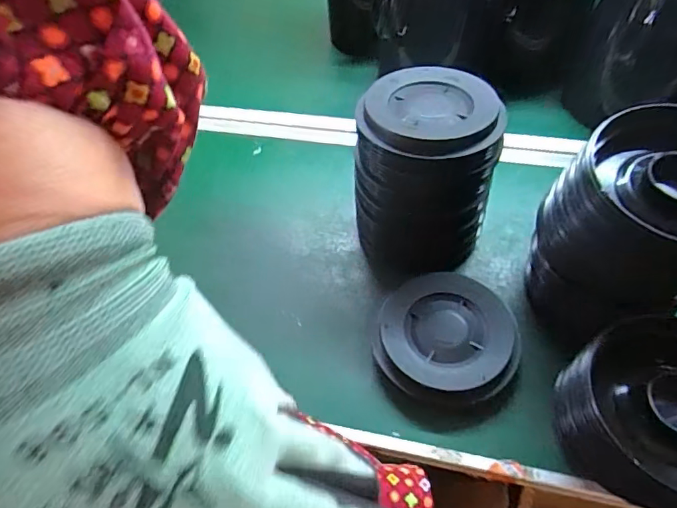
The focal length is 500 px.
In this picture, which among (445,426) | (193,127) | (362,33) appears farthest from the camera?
(362,33)

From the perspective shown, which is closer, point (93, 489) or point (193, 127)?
point (93, 489)

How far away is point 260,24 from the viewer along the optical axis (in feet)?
2.844

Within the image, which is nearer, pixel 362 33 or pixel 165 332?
pixel 165 332

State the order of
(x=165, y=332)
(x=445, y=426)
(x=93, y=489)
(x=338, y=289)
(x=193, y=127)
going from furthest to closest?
1. (x=338, y=289)
2. (x=445, y=426)
3. (x=193, y=127)
4. (x=165, y=332)
5. (x=93, y=489)

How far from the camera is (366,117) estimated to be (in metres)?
0.402

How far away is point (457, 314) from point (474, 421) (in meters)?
0.088

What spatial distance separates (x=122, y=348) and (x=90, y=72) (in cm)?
8.0

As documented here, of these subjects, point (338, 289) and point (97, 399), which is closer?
point (97, 399)

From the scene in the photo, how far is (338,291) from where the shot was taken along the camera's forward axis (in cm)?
48.0

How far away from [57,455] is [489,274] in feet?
1.383

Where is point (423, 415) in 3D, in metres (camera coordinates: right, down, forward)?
(0.069, 0.131, 0.402)

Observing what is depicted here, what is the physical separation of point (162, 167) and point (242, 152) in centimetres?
41.4

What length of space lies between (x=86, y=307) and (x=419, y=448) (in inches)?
12.75

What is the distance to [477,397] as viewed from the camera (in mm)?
388

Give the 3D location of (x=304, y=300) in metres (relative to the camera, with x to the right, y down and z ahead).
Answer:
(-0.033, 0.045, 0.476)

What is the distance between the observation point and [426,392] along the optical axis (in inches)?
15.48

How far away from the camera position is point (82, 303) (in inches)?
4.84

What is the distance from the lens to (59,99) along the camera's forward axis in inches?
5.42

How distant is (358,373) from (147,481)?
32.1 cm

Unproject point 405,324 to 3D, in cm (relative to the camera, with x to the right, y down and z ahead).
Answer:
(5.7, 6.0, 42.5)

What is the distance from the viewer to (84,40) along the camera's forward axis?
13.9 centimetres

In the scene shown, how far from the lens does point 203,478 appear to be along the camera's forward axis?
121 mm
